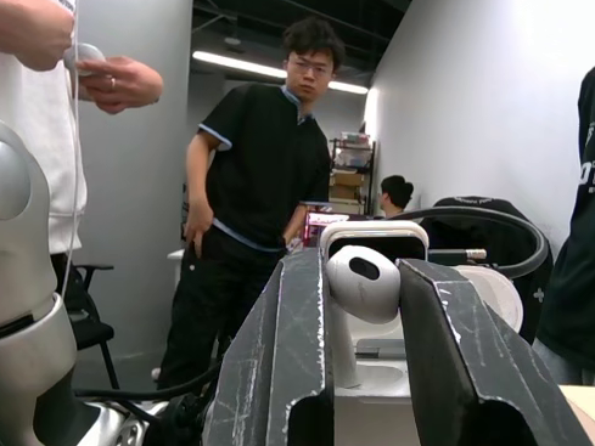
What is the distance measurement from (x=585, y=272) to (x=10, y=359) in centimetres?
86.1

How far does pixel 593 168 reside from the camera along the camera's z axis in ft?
2.81

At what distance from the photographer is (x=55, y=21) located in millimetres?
628

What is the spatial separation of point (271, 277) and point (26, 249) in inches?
8.51

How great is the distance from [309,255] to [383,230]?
0.213 feet

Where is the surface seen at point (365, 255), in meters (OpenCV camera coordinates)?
(0.014, 0.007, 0.101)

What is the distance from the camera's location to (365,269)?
96mm

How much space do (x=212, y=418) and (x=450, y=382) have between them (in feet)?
0.10

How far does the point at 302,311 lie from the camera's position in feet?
0.23

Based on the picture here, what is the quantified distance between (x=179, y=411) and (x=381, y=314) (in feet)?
0.68

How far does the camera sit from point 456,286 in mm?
75

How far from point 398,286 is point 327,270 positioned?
0.01 metres

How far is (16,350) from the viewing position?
0.25 meters

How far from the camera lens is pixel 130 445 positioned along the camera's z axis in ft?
0.89

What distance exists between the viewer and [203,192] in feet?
4.28

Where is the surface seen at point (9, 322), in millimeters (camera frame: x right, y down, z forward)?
(-147, 51, 252)

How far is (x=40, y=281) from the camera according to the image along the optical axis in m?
0.27

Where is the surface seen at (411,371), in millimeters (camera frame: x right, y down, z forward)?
(21, 27, 85)
